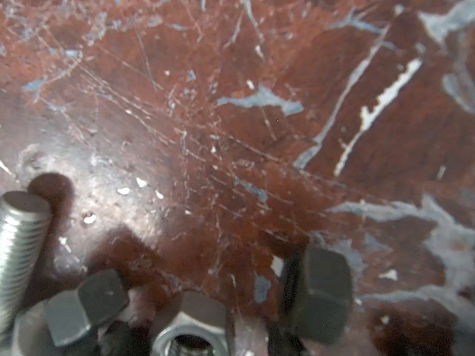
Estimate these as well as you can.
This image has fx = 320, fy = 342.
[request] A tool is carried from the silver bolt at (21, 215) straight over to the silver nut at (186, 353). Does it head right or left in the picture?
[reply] right
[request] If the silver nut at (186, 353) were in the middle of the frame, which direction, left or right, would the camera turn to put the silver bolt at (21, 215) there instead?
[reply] left
